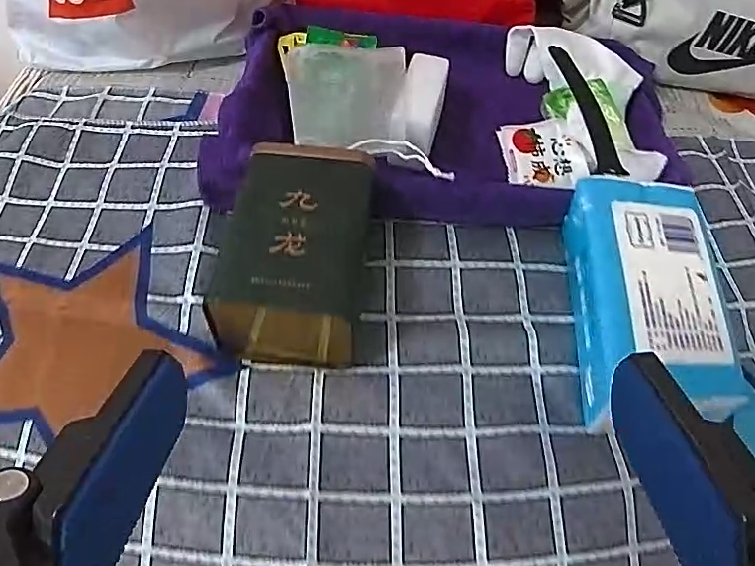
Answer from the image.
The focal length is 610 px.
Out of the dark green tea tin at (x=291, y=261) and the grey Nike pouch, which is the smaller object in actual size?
The dark green tea tin

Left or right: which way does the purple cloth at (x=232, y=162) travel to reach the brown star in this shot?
Left

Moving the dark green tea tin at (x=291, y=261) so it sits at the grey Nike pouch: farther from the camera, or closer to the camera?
Farther

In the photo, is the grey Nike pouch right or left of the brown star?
Right

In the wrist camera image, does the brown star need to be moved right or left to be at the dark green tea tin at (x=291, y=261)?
Right

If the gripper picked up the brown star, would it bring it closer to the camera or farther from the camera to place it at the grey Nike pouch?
Farther

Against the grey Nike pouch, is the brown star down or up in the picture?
Down

